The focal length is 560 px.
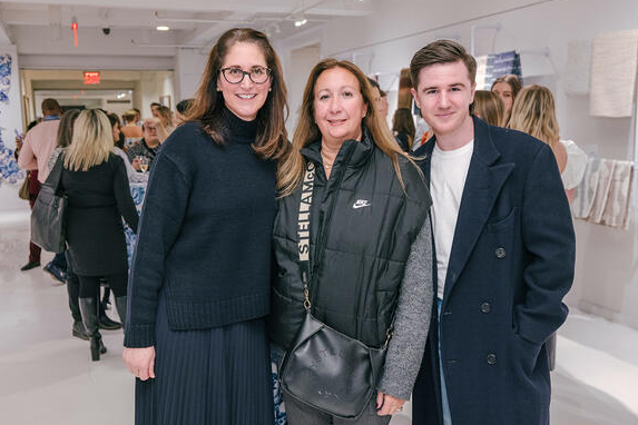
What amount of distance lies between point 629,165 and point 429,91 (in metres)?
3.00

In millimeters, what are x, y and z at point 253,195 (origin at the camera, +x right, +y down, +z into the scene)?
(-195, -51, 1671)

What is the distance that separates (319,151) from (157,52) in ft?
41.3

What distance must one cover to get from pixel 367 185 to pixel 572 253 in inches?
23.9

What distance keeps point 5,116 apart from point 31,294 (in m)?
7.22

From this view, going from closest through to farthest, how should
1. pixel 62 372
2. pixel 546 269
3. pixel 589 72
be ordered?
pixel 546 269 < pixel 62 372 < pixel 589 72

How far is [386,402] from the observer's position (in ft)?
5.24

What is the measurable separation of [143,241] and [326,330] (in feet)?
1.88

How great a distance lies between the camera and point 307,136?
178cm

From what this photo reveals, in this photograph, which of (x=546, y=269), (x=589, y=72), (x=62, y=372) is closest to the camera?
(x=546, y=269)

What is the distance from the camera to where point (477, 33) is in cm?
565

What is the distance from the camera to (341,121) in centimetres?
163

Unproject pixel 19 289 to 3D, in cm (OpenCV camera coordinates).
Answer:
(-301, 78, 566)

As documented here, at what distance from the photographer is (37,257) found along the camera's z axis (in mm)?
6626

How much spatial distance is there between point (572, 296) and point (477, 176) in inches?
148

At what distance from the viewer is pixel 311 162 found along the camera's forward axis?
1.71 metres

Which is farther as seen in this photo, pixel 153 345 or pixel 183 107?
pixel 183 107

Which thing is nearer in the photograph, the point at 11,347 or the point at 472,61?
the point at 472,61

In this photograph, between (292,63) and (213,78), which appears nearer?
(213,78)

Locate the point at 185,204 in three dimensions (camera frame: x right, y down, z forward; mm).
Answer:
(-382, -24, 1611)

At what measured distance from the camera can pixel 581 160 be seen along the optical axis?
3.97 m

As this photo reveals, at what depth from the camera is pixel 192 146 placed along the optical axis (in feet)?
5.39

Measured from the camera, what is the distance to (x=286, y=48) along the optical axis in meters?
11.2
